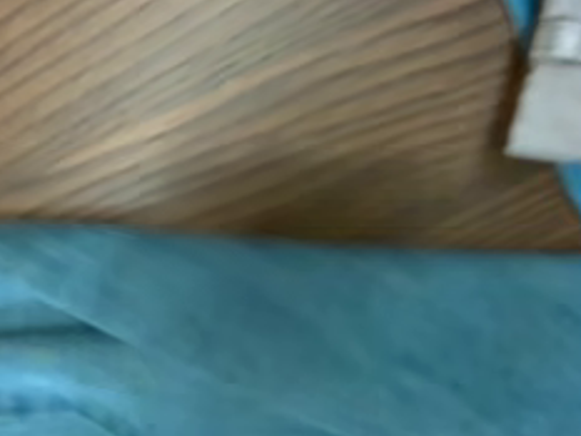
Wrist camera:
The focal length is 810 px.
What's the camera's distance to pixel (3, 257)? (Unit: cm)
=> 32.0
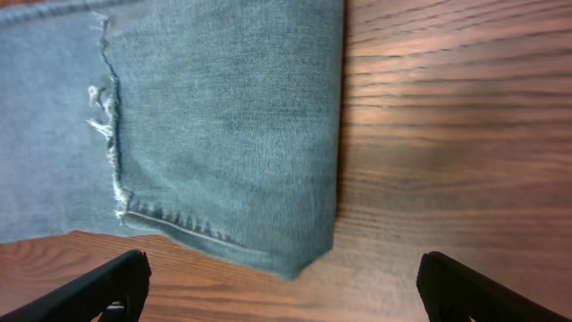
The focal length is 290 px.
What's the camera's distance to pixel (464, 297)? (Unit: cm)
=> 7.2
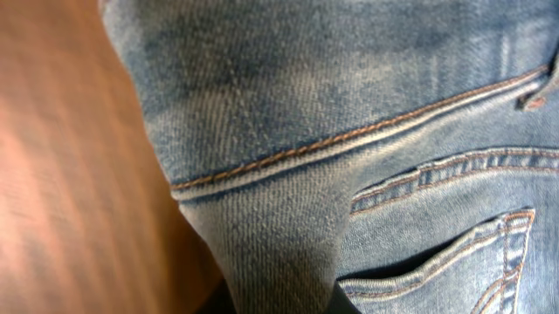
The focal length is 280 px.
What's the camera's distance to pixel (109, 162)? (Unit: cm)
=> 8.9
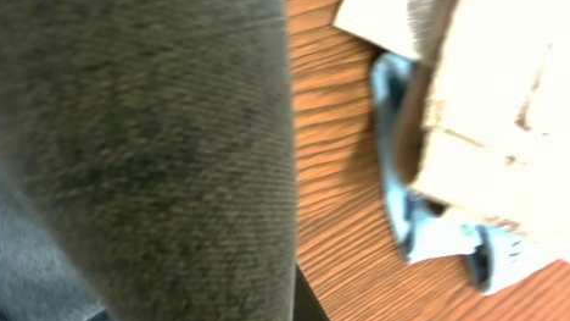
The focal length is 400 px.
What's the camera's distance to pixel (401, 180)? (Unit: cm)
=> 18.2
